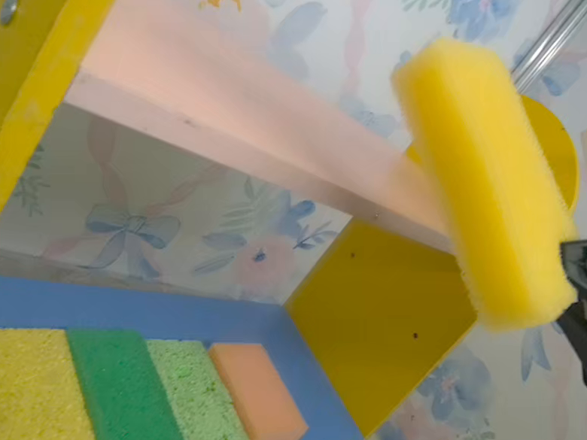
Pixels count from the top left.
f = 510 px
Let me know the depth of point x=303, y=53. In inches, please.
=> 28.8 in.
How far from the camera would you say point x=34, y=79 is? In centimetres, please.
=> 15.3 cm.
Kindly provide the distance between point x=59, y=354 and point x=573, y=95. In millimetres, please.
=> 890 mm.
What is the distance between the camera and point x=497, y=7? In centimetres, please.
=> 84.1 cm.
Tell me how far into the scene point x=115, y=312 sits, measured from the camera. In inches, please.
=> 19.2 in.
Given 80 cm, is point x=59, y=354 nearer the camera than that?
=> Yes.
